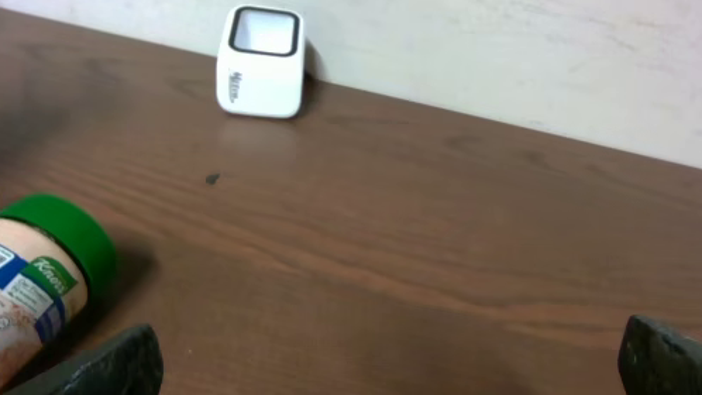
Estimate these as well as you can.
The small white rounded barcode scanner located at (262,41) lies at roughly 0.49m from the camera.
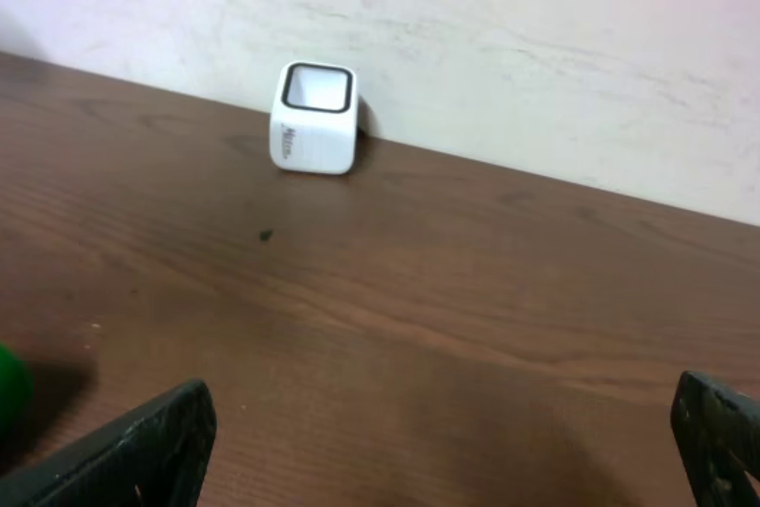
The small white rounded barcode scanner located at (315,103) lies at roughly 0.49m from the camera.
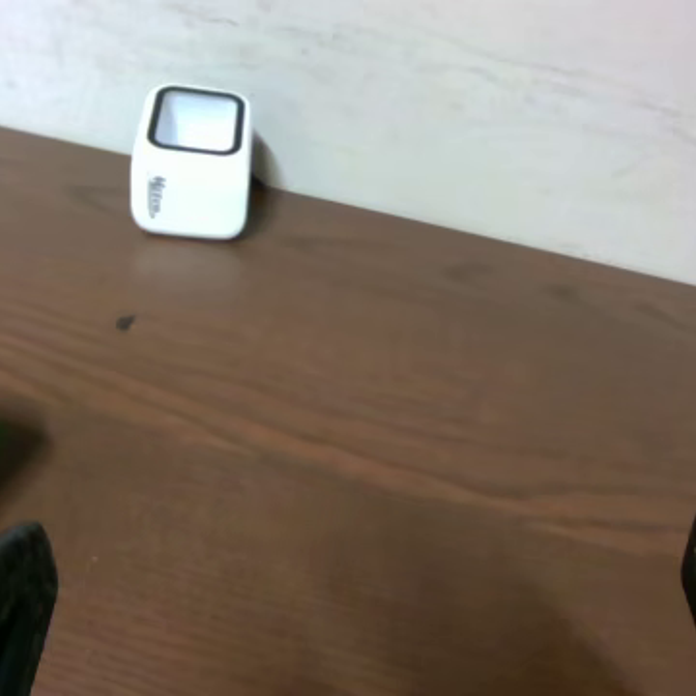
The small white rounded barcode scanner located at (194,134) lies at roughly 0.49m from the camera.
